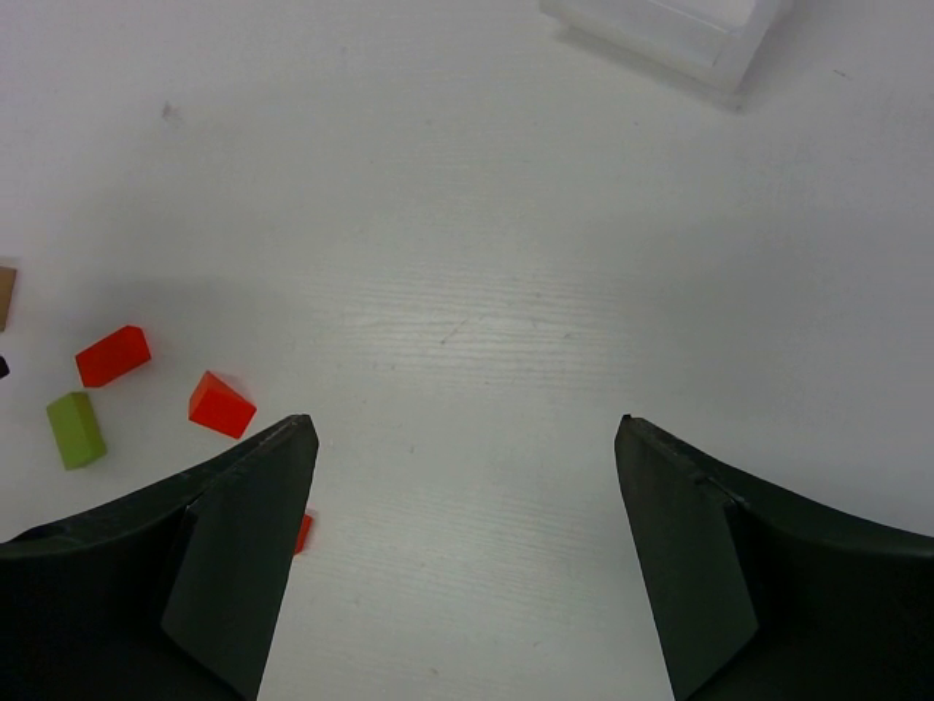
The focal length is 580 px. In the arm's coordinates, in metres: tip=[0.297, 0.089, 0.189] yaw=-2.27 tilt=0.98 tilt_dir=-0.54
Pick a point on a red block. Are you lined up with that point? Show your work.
Red block: at (118, 354)
Where the gripper would land if lowered straight down: (543, 416)
Error right in the image ≈ -0.290 m
Error up in the image ≈ 0.041 m
Image right, in the arm's axes = (cos(yaw), sin(yaw)) = (cos(-2.27), sin(-2.27)) = (-0.644, -0.765)
Image up, in the arm's axes = (-sin(yaw), cos(yaw)) = (0.765, -0.644)
Move = error right × image right + error up × image up = -0.290 × (-0.644, -0.765) + 0.041 × (0.765, -0.644) = (0.218, 0.195) m
New position = tip + move = (0.297, 0.089) + (0.218, 0.195) = (0.515, 0.284) m
Distance to move = √(0.218² + 0.195²) = 0.292 m
Lined up (within 0.02 m)? 0.292 ≥ 0.02, so no
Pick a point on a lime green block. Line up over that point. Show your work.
Lime green block: at (73, 419)
Where the gripper would land if lowered straight down: (543, 416)
Error right in the image ≈ -0.326 m
Error up in the image ≈ -0.004 m
Image right, in the arm's axes = (cos(yaw), sin(yaw)) = (cos(-2.27), sin(-2.27)) = (-0.644, -0.765)
Image up, in the arm's axes = (-sin(yaw), cos(yaw)) = (0.765, -0.644)
Move = error right × image right + error up × image up = -0.326 × (-0.644, -0.765) + (-0.004) × (0.765, -0.644) = (0.207, 0.252) m
New position = tip + move = (0.297, 0.089) + (0.207, 0.252) = (0.504, 0.341) m
Distance to move = √(0.207² + 0.252²) = 0.326 m
Lined up before moving (within 0.02 m)? 0.326 ≥ 0.02, so no
